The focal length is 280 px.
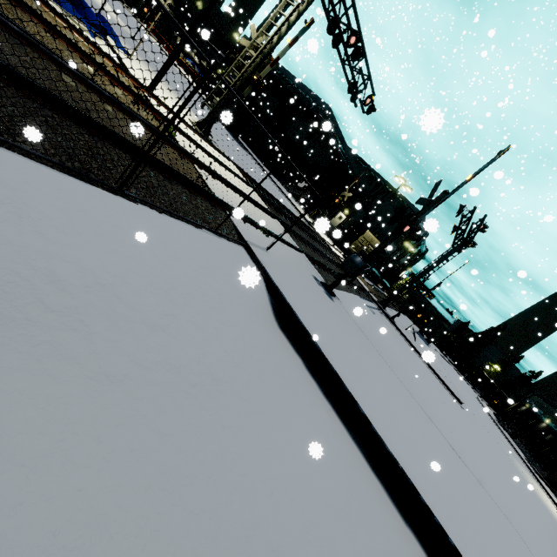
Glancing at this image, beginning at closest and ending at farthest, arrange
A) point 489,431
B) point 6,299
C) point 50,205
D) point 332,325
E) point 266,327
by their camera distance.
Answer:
point 6,299 → point 50,205 → point 266,327 → point 332,325 → point 489,431

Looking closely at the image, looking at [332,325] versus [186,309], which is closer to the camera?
[186,309]

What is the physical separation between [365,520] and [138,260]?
449cm

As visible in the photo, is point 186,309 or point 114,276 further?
point 186,309

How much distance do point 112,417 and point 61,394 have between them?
41 cm

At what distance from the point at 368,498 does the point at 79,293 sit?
4.71 metres

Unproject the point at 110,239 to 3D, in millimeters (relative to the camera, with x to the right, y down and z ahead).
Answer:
(-1916, -441, 3168)

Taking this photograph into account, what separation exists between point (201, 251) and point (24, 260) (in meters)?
2.55

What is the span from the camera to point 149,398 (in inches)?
101

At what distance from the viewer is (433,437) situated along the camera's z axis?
297 inches

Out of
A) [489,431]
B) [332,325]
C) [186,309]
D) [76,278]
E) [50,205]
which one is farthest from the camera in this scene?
[489,431]

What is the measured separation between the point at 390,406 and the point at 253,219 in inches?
254

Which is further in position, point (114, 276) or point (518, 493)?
point (518, 493)

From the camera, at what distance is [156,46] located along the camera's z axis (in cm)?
4103

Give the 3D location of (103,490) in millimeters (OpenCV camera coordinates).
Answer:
(-1180, 1426, 1874)

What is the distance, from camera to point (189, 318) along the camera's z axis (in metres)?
3.50

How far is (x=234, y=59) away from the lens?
41.0ft

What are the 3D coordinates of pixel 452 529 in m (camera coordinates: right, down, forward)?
(2.76, 3.99, 4.42)

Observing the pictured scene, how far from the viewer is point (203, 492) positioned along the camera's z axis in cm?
236

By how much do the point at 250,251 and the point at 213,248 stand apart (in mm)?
1459

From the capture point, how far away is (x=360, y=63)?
10164mm

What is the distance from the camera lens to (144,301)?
10.1 feet

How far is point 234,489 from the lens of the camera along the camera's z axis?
259 centimetres
